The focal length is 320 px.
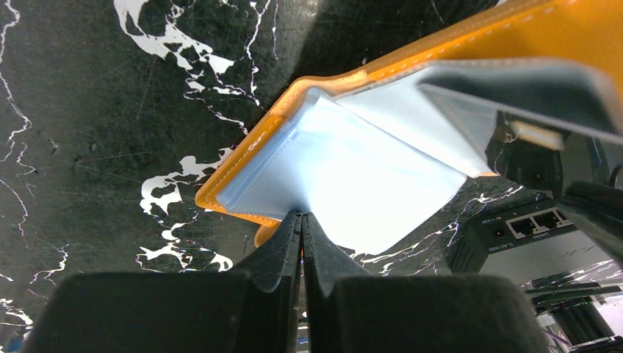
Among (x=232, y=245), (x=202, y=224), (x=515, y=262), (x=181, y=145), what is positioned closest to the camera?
(x=181, y=145)

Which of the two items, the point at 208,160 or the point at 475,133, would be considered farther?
the point at 208,160

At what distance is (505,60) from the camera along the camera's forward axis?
76 millimetres

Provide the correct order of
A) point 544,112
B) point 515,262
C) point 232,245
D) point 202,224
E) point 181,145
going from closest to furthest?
1. point 544,112
2. point 181,145
3. point 202,224
4. point 232,245
5. point 515,262

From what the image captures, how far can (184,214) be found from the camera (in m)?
0.145

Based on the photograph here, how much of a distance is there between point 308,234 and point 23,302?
0.616 ft

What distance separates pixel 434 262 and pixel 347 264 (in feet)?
0.668

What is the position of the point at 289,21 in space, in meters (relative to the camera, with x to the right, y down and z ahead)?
(-0.004, -0.043, 0.086)

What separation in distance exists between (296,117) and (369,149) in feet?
0.105

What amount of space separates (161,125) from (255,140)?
0.103ft

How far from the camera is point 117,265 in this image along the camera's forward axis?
0.556 ft

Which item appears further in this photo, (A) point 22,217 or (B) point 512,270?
(B) point 512,270

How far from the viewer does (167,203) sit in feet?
0.446

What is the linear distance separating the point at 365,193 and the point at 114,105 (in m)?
0.100

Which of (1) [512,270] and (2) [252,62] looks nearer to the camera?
(2) [252,62]

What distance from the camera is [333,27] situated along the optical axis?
8.9 centimetres

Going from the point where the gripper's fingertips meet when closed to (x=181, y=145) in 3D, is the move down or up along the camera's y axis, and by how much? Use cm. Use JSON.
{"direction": "up", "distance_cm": 3.0}

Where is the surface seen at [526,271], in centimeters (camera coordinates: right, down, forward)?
(16.4, 6.8, 23.3)

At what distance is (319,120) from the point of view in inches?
4.16

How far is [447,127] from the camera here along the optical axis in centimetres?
10.2

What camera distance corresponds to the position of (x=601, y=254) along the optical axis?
0.240 metres

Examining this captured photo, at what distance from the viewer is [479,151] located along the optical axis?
0.108 metres

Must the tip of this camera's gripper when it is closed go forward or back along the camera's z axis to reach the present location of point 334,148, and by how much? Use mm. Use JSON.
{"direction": "back", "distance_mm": 33}

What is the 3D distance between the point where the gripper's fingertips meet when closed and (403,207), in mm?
50

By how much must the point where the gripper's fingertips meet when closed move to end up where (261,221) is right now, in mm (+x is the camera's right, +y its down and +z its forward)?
(-20, 3, 10)

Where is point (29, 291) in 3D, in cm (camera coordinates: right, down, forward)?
(-15.3, 6.2, 17.4)

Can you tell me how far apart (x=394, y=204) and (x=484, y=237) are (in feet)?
0.294
